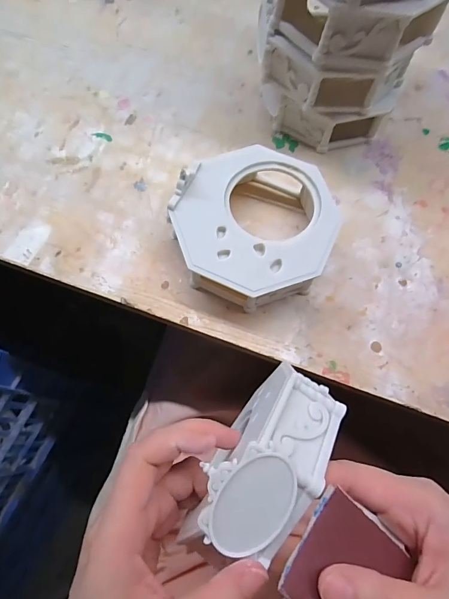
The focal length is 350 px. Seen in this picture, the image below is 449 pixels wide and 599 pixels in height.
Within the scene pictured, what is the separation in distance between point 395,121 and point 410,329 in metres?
0.20

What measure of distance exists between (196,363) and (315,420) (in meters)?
0.20

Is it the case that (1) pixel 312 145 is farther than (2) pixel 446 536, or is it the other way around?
(1) pixel 312 145

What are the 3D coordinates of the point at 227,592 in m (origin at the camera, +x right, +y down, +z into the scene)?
(0.001, 0.124, 0.150)

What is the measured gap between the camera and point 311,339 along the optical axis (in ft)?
0.85

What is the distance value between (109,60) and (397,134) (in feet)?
0.93

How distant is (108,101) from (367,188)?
250 mm

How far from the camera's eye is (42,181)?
0.30 m

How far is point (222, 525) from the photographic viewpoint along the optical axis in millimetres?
162

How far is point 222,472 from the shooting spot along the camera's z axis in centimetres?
16.3

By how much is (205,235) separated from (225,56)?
0.23 metres

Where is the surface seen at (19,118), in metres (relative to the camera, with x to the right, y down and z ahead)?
(-0.188, -0.166, 0.324)

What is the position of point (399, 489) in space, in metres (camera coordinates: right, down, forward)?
(0.083, 0.090, 0.168)

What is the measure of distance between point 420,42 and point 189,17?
0.24 m

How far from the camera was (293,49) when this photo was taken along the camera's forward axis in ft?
0.84

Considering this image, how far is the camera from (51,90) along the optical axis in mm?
334

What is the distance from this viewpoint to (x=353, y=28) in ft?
0.74

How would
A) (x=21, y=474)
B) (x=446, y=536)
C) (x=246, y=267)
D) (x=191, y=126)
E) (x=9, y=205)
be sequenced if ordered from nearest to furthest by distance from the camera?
(x=446, y=536) < (x=246, y=267) < (x=9, y=205) < (x=191, y=126) < (x=21, y=474)

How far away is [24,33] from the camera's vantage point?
35.6cm

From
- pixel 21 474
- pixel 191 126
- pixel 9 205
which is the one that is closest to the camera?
pixel 9 205

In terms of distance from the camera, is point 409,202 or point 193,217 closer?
point 193,217

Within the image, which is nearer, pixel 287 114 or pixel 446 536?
pixel 446 536

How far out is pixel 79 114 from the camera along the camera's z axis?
1.070ft
